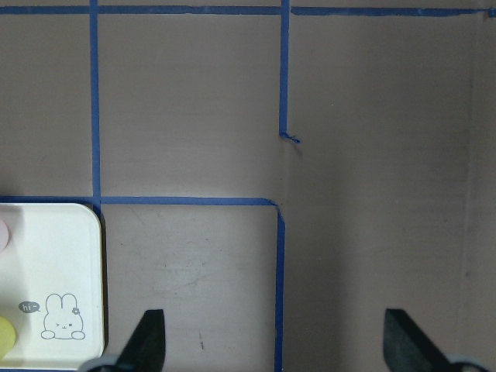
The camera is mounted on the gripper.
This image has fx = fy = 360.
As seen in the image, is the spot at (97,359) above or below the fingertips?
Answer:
below
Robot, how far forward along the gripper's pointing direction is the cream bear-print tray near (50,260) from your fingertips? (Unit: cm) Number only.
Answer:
30.6
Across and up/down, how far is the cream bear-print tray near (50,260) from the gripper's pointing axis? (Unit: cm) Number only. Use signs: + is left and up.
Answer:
(+27.5, -7.1)
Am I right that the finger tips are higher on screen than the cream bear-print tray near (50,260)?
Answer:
no
